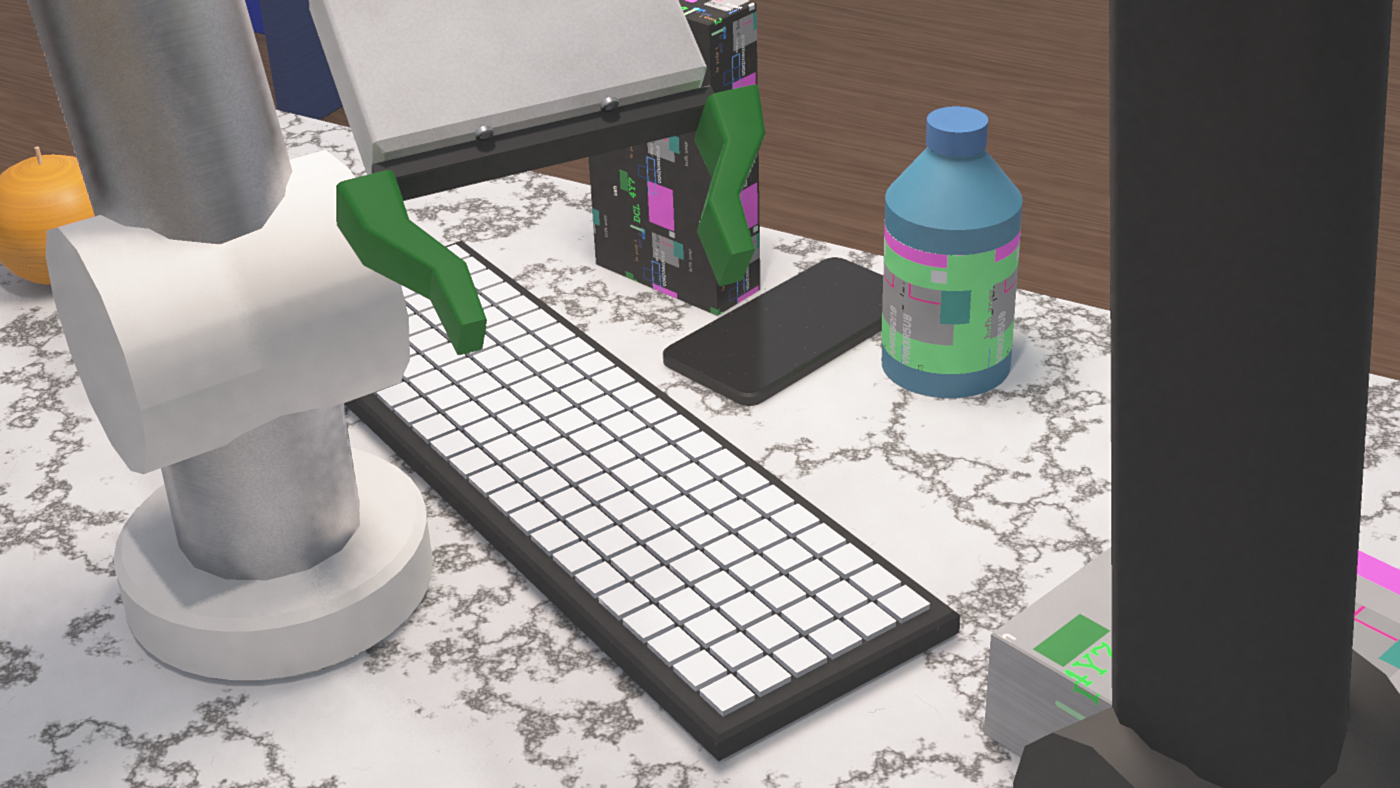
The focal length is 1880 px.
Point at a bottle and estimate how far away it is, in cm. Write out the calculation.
Pixel: (950, 263)
Endpoints: (947, 397), (956, 107)
Span in the image = sqrt((956 - 947)^2 + (397 - 107)^2) = 290 px
Physical span ≈ 15.0 cm
Depth = focal length * physical span / span in the image = 1880 * 15.0 / 290 = 97.2 cm
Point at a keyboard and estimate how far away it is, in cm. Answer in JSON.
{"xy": [646, 522], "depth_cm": 86.8}
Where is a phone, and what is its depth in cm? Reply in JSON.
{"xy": [783, 332], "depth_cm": 102.3}
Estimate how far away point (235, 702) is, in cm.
79.9
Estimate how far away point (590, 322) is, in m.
1.054
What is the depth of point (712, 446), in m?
0.918
